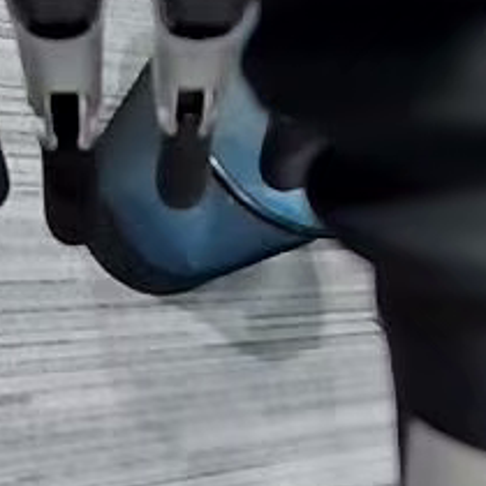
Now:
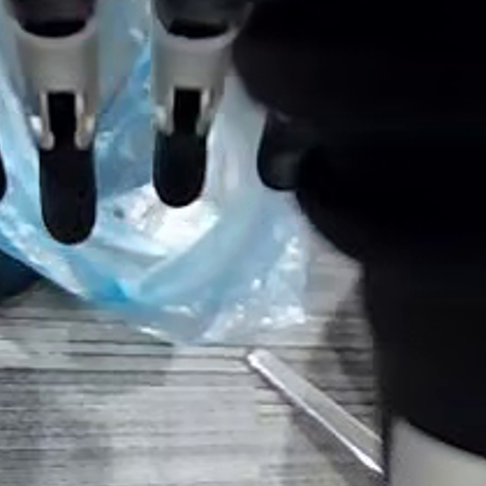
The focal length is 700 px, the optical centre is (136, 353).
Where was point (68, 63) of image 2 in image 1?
on the gripper
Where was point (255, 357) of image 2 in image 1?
hidden
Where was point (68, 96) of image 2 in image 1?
on the gripper
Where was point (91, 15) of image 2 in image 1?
on the gripper
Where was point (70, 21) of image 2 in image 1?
on the gripper
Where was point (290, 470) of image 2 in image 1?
hidden
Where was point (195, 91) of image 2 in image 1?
on the gripper
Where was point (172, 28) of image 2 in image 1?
on the gripper
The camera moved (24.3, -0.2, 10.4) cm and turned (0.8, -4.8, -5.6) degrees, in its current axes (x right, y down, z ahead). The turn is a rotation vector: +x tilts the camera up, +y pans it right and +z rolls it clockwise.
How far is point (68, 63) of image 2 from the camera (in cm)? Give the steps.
Match in image 1: it moves with the camera, so can't triangulate
Depth by eye ≈ 13.2 cm
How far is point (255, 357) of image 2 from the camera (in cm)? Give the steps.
Match in image 1: hidden, so can't triangulate
Depth by eye ≈ 68.3 cm
